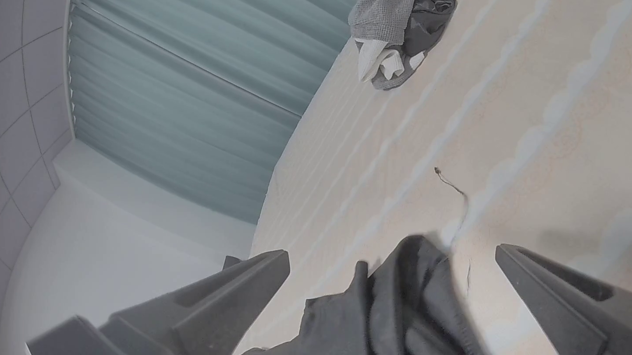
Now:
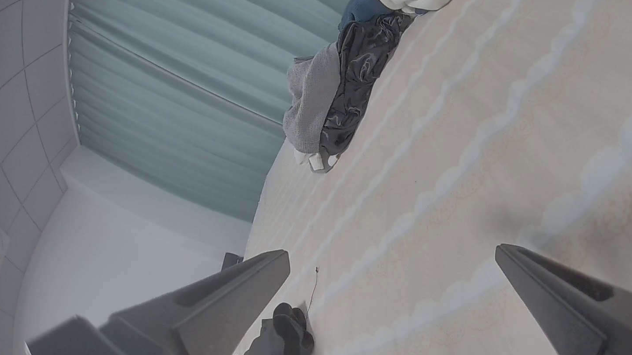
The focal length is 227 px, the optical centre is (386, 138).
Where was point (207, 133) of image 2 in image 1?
[211, 124]
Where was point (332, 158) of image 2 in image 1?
[417, 57]
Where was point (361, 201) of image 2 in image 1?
[514, 46]
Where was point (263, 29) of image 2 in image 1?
[277, 9]
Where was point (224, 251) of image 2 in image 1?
[224, 255]
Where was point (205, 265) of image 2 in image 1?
[203, 268]
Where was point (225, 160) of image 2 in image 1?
[228, 154]
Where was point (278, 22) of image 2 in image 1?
[294, 1]
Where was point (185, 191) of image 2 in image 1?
[184, 189]
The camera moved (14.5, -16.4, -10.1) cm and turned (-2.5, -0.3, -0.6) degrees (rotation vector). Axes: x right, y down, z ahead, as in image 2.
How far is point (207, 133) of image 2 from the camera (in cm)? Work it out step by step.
Match in image 1: (211, 124)
Lens distortion: too large to triangulate
Depth by eye ≈ 169.7 cm
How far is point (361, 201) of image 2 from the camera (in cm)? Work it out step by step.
Match in image 1: (514, 46)
Lens distortion: too large to triangulate
Depth by eye ≈ 27.2 cm
